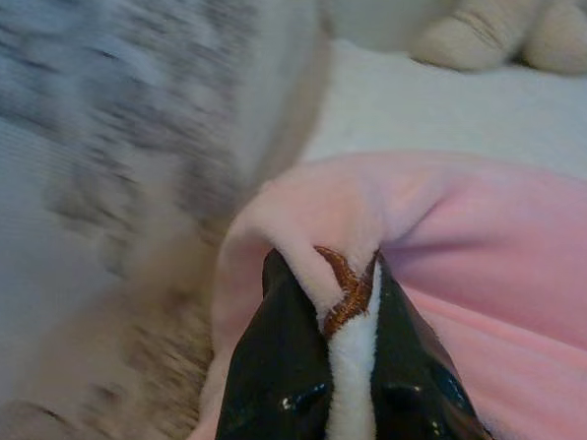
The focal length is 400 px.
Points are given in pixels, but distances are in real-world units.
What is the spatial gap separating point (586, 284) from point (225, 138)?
0.964ft

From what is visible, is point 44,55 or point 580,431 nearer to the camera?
point 580,431

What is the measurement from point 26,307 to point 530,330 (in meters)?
0.170

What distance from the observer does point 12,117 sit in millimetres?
149

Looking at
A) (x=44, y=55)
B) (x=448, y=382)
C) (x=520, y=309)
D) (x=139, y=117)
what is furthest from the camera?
(x=139, y=117)

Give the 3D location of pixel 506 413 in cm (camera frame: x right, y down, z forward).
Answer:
(4.0, 3.6, 7.4)

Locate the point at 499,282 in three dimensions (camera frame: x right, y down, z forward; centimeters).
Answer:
(5.3, 1.6, 10.3)

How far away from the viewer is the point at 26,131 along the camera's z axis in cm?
15.4

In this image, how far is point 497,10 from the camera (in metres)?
0.939

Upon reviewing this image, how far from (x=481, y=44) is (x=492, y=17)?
66mm

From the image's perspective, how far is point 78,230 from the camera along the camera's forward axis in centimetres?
17.8

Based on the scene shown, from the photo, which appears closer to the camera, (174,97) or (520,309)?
(520,309)

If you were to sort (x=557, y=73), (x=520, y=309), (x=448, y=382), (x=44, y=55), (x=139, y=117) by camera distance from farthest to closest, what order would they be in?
(x=557, y=73) > (x=139, y=117) > (x=44, y=55) > (x=520, y=309) > (x=448, y=382)

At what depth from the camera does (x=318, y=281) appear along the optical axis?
67 millimetres

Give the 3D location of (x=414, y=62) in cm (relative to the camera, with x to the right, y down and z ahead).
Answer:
(28.6, -37.3, 95.3)

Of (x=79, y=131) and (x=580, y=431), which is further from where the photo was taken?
(x=79, y=131)

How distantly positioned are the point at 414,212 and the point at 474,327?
0.031m

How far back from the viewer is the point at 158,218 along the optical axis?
0.239m

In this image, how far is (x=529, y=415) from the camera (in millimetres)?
74

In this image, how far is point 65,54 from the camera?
0.173 m

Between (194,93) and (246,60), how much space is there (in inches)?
6.05

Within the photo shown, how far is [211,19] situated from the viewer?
1.100 ft

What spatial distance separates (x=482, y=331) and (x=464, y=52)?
1015 millimetres
